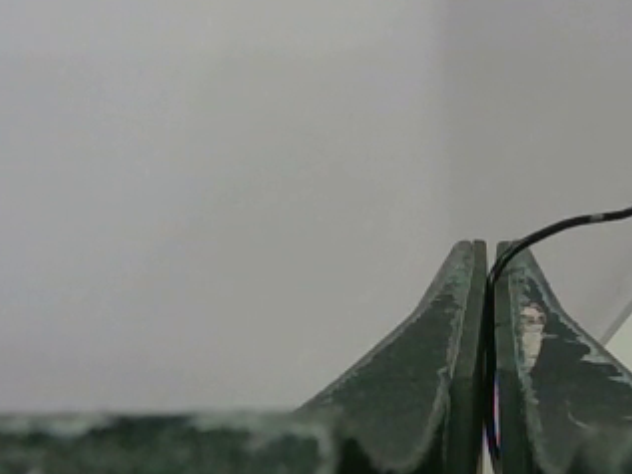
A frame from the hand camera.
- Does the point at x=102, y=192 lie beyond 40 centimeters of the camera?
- yes
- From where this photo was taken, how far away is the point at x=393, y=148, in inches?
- The point at x=393, y=148 sits about 33.5 inches away.
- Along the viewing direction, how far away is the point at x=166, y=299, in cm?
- I'd estimate 76.7 centimeters.
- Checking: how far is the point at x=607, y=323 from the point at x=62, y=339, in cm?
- I get 59.2 centimeters.
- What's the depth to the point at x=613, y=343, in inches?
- Close to 37.2 inches.
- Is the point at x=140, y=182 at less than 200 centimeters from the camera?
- yes
